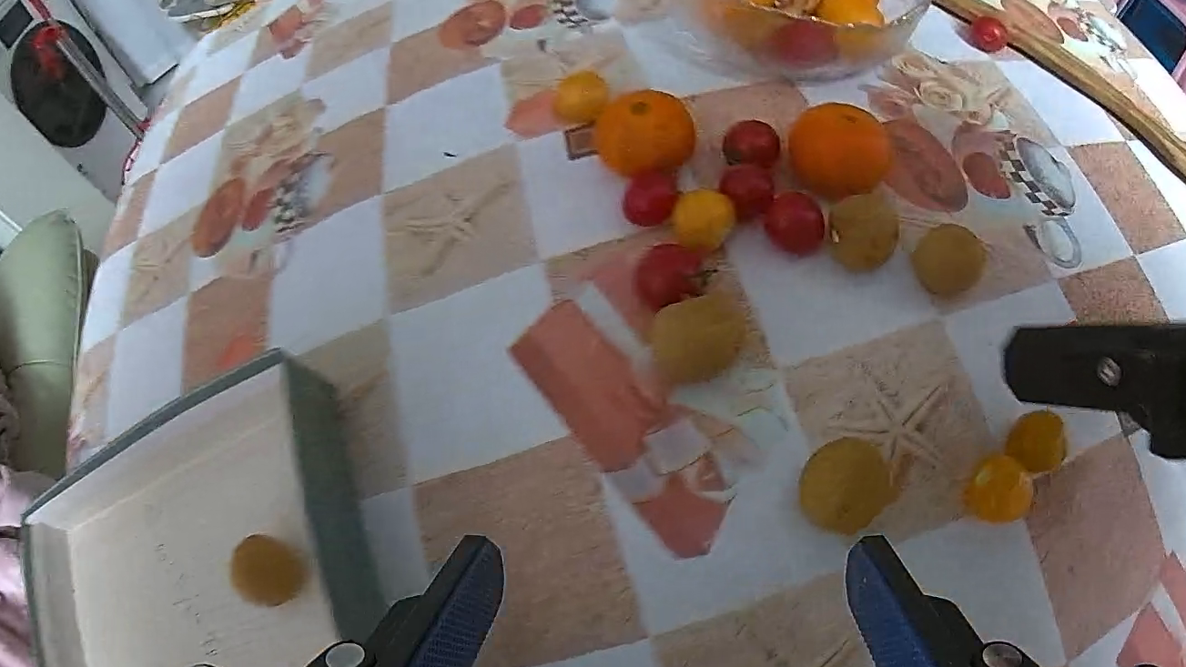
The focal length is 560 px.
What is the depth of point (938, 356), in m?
0.179
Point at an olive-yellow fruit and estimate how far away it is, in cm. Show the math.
Pixel: (847, 489)
Opposite edges: (809, 520), (878, 451)
Apparent size = sqrt((878 - 809)^2 + (520 - 451)^2) = 98 px
Real size ≈ 2.8 cm
Distance from the camera = focal length * real size / apparent size = 560 * 2.8 / 98 = 16.0 cm
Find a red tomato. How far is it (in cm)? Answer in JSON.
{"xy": [792, 222], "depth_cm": 17.9}
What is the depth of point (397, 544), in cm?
16.4
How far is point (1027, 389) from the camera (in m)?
0.117
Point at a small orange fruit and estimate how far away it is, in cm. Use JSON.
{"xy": [837, 144], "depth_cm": 17.6}
